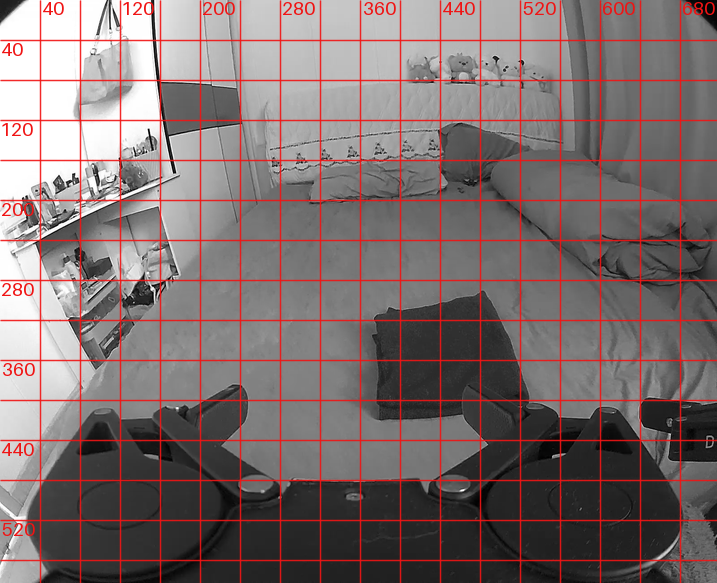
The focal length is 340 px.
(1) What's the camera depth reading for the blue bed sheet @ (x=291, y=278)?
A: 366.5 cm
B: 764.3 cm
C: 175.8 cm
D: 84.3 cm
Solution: D
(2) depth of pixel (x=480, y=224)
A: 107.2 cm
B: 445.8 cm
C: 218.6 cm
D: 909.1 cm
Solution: A
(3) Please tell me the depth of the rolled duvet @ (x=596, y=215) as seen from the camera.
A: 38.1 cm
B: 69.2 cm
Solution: B
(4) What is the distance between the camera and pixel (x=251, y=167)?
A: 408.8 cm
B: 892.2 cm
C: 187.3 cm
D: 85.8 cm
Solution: C
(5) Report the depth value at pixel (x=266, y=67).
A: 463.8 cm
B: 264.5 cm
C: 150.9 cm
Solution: C
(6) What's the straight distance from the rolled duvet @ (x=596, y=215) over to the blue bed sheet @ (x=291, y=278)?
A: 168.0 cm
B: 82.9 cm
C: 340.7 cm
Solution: B
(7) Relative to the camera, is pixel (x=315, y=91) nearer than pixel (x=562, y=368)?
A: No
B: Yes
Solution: A
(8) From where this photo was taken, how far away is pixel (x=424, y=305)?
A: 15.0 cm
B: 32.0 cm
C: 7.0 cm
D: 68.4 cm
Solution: D
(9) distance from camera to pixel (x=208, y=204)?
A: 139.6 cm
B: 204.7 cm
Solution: A
